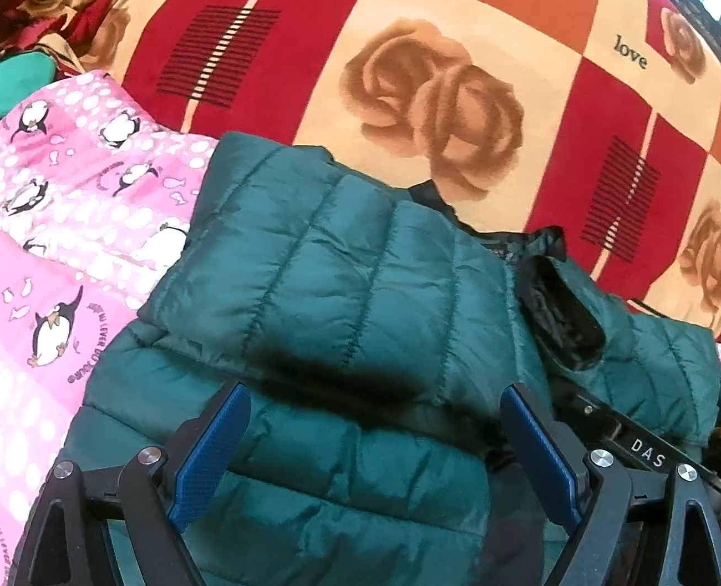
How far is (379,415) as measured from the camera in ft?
0.530

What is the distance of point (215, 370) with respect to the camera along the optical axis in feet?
0.481

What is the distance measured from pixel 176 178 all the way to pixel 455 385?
0.272m

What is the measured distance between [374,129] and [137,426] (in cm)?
32.0

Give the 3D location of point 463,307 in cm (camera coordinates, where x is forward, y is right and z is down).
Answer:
(20.0, 6.2, 0.8)

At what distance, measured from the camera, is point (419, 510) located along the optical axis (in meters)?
0.134

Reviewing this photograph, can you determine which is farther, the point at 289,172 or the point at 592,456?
the point at 289,172

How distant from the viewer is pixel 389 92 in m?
0.306

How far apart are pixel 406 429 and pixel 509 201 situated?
0.903ft

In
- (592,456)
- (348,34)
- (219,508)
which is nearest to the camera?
(592,456)

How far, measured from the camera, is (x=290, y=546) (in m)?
0.108

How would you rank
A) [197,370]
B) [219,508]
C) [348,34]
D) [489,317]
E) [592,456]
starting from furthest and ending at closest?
[348,34]
[489,317]
[197,370]
[219,508]
[592,456]

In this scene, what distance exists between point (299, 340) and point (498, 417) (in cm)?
11.3

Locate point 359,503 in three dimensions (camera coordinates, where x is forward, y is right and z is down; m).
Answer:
(0.130, -0.001, 0.091)

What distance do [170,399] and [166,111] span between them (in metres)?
0.352

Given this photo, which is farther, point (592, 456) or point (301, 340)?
point (301, 340)

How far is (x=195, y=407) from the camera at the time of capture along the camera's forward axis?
5.16 inches

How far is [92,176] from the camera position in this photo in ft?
0.758

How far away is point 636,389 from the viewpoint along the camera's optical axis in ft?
0.693

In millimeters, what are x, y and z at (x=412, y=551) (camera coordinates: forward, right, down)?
(120, 22, 115)

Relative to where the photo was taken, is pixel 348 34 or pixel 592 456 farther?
pixel 348 34

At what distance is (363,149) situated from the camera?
0.325 meters

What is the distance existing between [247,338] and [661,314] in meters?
0.534
